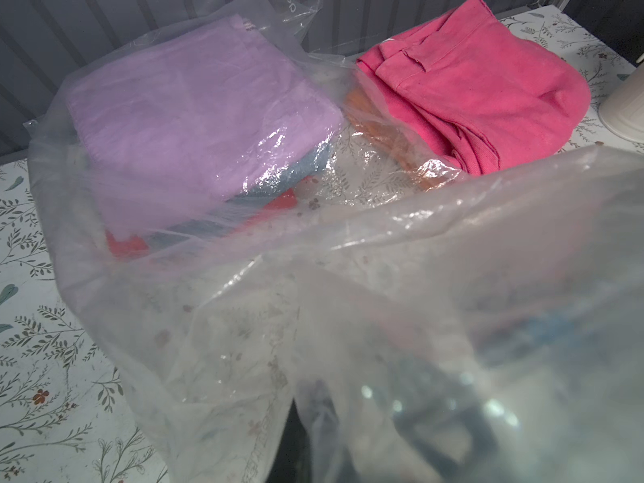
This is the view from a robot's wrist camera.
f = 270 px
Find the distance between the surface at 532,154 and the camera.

around 0.314 m

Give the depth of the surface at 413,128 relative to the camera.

around 0.340 m

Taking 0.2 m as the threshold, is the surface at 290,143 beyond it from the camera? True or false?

true

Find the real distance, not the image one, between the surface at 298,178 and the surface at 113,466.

around 0.319 m

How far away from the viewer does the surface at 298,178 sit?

around 0.295 m

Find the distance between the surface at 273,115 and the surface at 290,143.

around 0.034 m

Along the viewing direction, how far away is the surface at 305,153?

around 0.295 m

